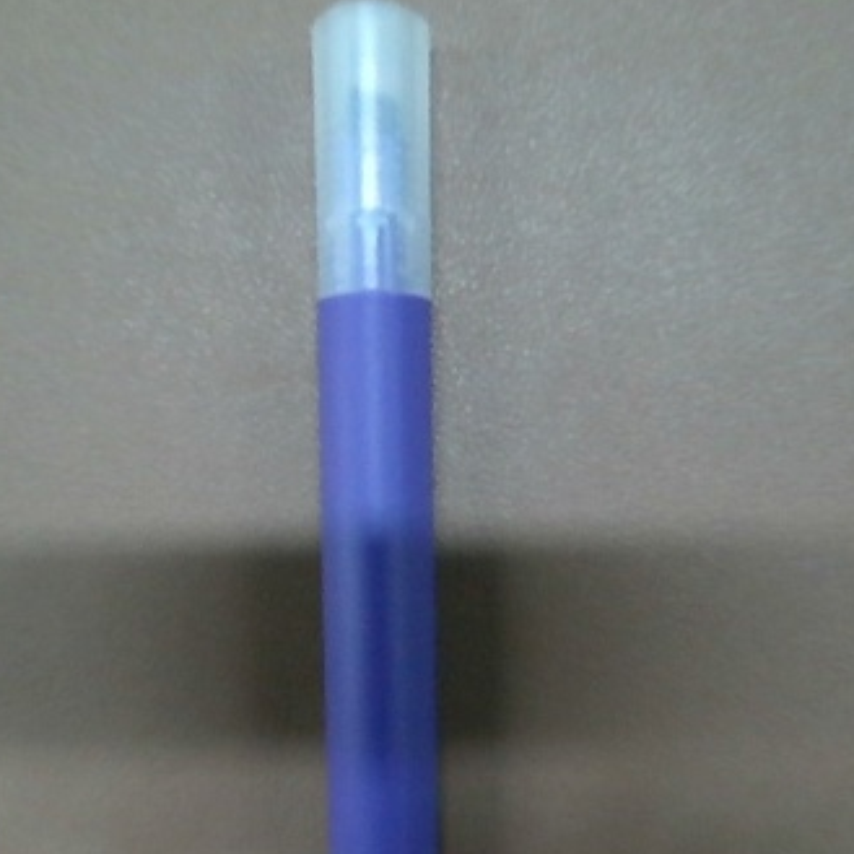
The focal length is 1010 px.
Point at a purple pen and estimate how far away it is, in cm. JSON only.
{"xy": [382, 647], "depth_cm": 12.8}
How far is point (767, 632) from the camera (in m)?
0.142
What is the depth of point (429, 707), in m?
0.132
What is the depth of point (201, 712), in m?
0.147
